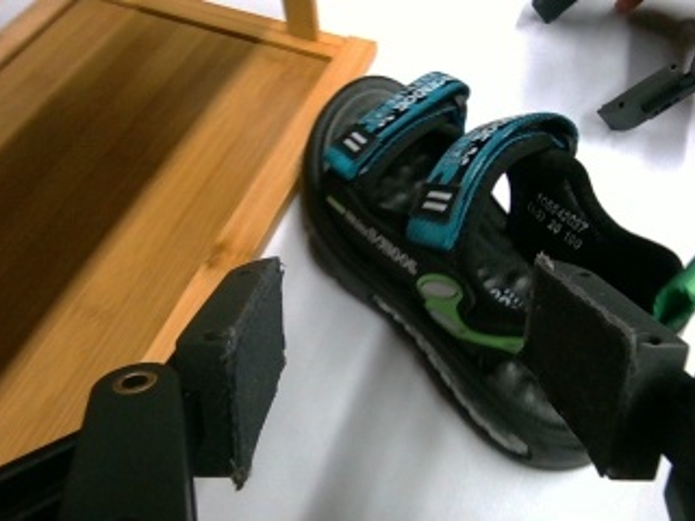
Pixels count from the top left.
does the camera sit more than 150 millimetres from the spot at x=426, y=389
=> yes
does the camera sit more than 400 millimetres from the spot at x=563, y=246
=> no
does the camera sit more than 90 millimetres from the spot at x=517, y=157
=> yes
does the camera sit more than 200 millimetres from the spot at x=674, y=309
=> no
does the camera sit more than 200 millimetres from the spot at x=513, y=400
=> no
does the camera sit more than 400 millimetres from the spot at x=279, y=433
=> no
